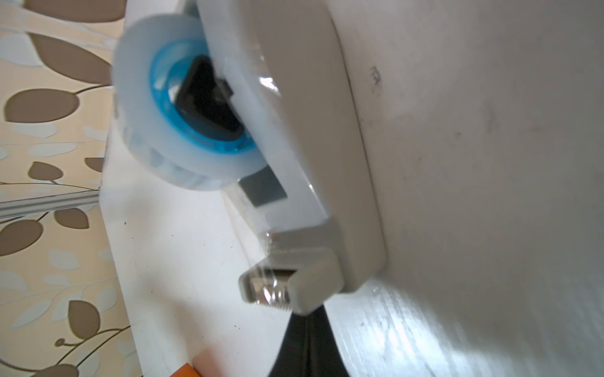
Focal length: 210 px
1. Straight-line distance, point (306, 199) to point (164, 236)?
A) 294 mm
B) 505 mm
A
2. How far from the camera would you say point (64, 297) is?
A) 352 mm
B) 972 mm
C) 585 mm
C
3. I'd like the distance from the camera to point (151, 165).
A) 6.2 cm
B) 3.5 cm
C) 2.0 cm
A
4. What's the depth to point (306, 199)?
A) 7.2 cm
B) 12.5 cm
A
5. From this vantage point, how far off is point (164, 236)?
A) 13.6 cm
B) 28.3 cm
B
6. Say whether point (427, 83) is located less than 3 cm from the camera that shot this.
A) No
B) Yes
A
